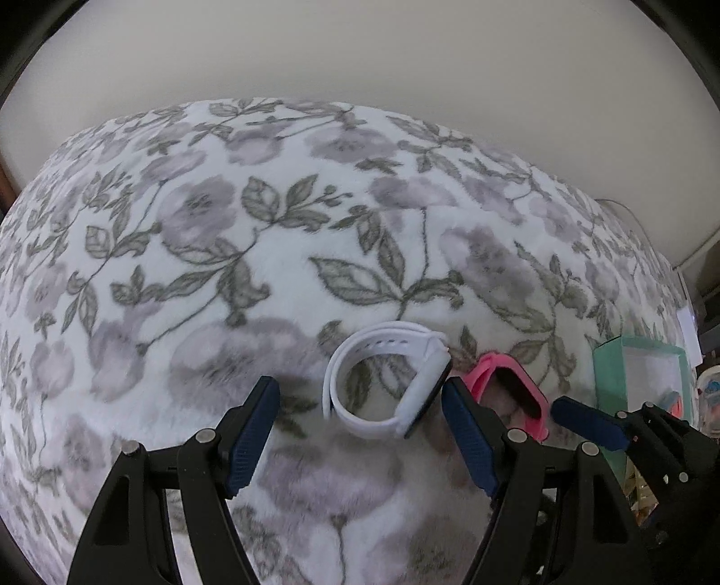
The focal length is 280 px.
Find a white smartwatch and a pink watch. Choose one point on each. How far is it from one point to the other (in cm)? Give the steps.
White smartwatch: at (401, 338), depth ≈ 13.6 cm
Pink watch: at (508, 372), depth ≈ 13.5 cm
Offset in the image plane ≈ 6.6 cm
Depth offset = 13.6 - 13.5 = 0.1 cm
Total distance = √(offset in the image plane² + depth offset²) = √(6.6² + 0.1²) = 6.6 cm
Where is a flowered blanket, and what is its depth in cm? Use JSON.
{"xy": [186, 252], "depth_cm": 14.9}
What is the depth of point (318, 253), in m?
0.159
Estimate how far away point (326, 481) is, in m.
0.110
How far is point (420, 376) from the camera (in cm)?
11.0
